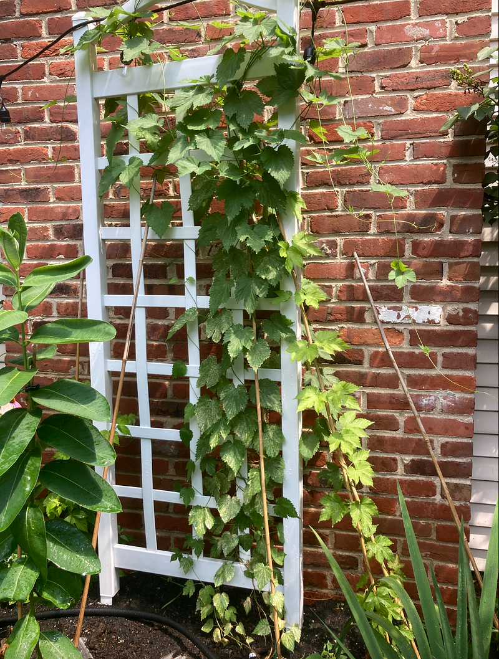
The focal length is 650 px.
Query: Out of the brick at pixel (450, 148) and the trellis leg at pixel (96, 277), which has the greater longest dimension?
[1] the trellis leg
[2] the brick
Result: [1] the trellis leg
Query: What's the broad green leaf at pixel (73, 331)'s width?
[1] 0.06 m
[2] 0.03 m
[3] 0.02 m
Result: [1] 0.06 m
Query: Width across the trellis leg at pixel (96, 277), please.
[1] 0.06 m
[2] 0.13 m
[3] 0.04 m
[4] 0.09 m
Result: [3] 0.04 m
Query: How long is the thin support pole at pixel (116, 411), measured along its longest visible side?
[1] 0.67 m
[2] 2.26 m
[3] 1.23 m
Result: [3] 1.23 m
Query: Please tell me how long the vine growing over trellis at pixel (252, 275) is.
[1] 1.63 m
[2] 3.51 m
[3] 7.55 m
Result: [1] 1.63 m
